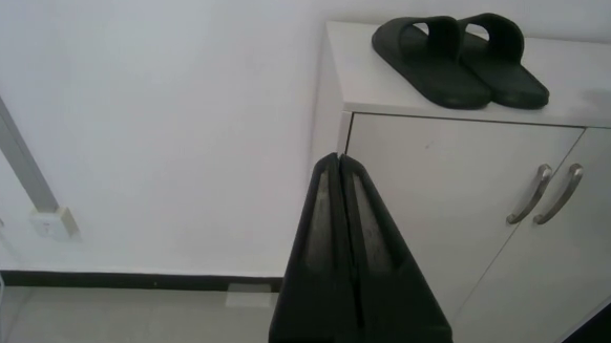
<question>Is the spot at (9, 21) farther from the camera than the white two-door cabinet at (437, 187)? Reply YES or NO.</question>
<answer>YES</answer>
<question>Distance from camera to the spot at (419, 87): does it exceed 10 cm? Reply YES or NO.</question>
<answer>YES</answer>
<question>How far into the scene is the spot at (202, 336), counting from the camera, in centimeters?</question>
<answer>The camera is separated from the spot at (202, 336) by 66.5 cm.</answer>
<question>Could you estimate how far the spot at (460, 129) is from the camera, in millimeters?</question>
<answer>The distance from the camera to the spot at (460, 129) is 258 mm.</answer>
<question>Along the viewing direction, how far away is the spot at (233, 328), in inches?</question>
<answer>Measured from the camera, the spot at (233, 328) is 26.7 in away.</answer>
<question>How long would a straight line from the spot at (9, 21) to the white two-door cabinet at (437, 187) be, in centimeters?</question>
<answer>Going straight from the spot at (9, 21) to the white two-door cabinet at (437, 187) covers 50.2 cm.</answer>
